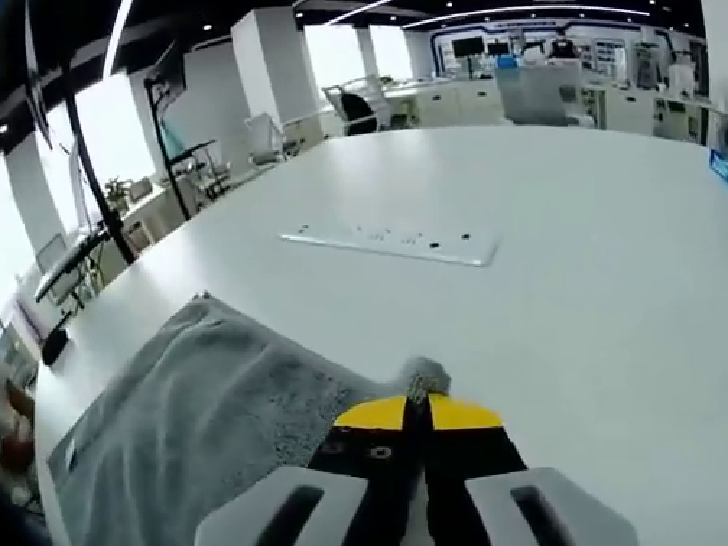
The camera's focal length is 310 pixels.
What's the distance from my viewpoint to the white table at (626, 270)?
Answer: 19.1 centimetres
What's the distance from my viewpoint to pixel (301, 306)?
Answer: 28.3 centimetres
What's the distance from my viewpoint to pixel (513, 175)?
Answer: 40.1 centimetres
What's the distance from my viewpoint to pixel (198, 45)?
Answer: 329.8 centimetres
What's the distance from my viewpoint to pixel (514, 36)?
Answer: 369.1 centimetres
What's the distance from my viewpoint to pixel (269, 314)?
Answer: 28.8 centimetres
